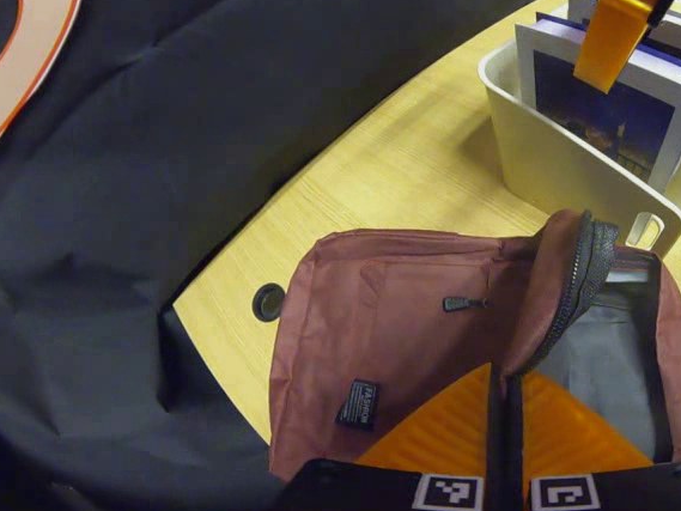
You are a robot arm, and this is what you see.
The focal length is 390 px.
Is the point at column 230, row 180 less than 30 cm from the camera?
No
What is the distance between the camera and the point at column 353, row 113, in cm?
~54.1 cm
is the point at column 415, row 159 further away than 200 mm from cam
Yes
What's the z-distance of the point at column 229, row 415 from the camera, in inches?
~19.6 in
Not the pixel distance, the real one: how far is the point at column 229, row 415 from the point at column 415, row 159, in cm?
~49.3 cm
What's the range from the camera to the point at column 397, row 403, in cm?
~30.1 cm
